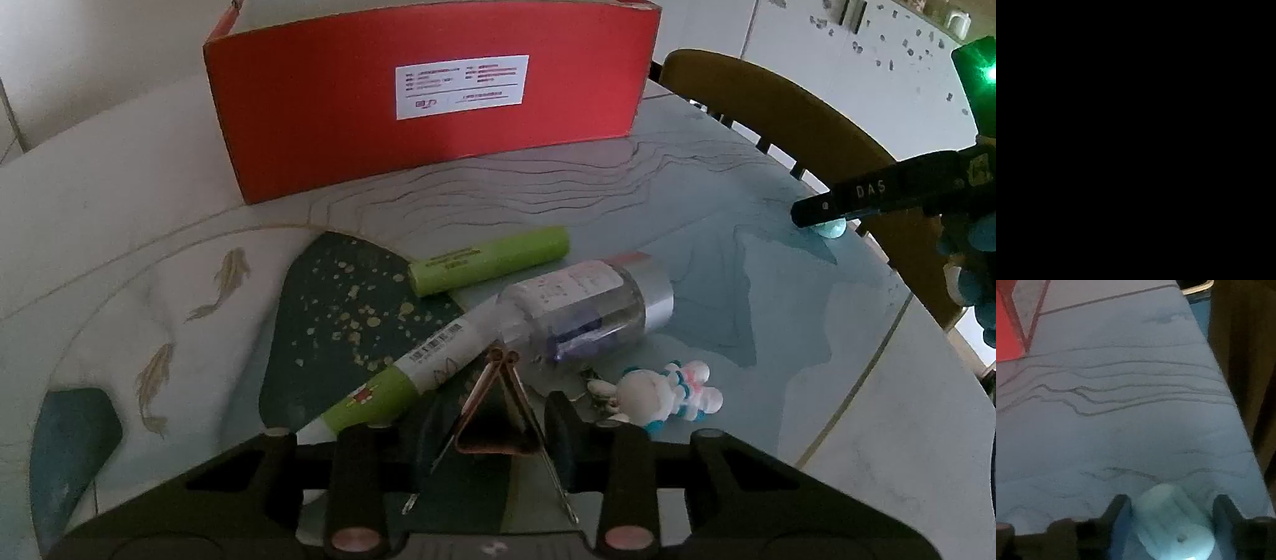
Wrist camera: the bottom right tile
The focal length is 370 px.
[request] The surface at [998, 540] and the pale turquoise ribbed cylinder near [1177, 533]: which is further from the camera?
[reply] the pale turquoise ribbed cylinder near [1177, 533]
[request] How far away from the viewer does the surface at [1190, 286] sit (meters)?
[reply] 1.172 meters
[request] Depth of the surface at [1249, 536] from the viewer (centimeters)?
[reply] 9.7 centimeters
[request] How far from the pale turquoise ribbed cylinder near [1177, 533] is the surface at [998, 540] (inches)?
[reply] 2.8 inches
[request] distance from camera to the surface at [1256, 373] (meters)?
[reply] 0.439 meters
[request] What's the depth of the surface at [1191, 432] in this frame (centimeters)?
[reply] 19.9 centimeters
